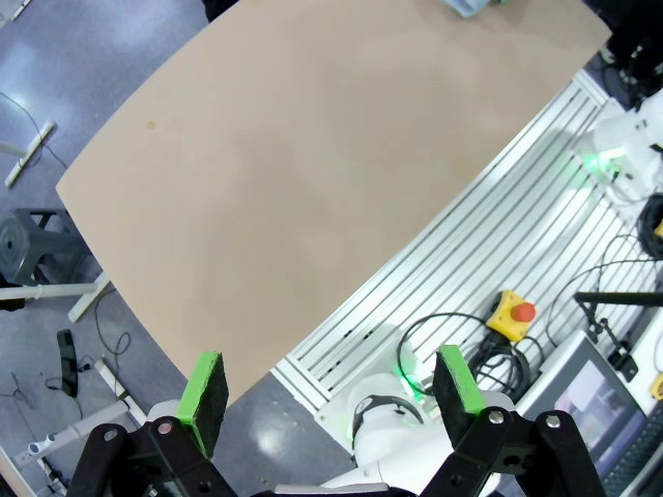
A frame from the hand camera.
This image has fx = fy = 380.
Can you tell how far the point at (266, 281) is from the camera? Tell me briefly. About 0.618 meters.
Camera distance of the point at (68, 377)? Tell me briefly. About 1.529 meters from the camera.
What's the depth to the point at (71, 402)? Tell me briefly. 1.555 meters or so.
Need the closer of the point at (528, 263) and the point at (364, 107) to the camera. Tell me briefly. That's the point at (364, 107).
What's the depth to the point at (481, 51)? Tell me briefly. It's roughly 0.613 meters from the lens.
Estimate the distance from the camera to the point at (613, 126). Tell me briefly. The point at (613, 126) sits about 0.636 meters away.
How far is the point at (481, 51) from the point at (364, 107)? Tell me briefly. That's roughly 0.270 meters.
